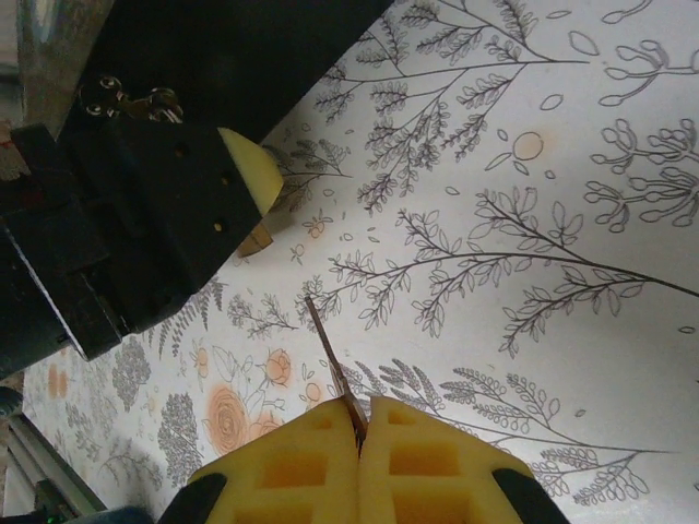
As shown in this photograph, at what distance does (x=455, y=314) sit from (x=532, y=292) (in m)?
0.027

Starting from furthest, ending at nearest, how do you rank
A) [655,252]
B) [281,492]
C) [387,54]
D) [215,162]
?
[387,54] → [215,162] → [655,252] → [281,492]

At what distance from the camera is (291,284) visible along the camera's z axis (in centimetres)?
20.3

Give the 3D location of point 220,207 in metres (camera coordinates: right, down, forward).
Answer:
(-0.046, -0.019, 0.148)

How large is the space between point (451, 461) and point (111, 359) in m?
0.364

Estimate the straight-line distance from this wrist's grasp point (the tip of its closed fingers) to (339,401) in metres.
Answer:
0.008

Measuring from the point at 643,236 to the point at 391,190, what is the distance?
0.279 feet

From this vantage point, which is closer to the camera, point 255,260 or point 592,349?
point 592,349

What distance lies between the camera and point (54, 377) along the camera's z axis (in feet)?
1.552

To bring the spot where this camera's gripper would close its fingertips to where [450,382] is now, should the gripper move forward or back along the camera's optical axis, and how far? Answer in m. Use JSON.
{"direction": "forward", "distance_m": 0.051}

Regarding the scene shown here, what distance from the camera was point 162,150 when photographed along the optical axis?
0.138 meters

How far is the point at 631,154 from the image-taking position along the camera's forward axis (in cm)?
11.1

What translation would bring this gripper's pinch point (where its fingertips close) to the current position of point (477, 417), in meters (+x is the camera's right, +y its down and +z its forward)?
(0.039, 0.015, 0.043)

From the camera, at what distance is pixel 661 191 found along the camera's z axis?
0.107 meters

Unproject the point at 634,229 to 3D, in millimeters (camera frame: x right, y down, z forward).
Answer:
(73, -8, 110)

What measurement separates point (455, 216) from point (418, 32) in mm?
74

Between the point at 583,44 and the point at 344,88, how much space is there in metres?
0.096

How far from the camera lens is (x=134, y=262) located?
13.3cm

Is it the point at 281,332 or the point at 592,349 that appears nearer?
the point at 592,349

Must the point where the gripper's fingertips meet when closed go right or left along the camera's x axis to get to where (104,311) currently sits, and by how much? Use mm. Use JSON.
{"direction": "left", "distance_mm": 68}

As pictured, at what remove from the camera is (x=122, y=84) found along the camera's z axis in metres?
0.159

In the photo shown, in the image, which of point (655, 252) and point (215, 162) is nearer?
point (655, 252)

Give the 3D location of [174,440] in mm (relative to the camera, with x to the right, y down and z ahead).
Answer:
(-116, 116, 274)

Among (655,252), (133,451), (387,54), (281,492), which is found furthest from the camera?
(133,451)

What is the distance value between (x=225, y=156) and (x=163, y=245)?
3.8 cm

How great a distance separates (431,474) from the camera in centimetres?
7.2

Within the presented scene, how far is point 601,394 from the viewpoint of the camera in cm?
11.3
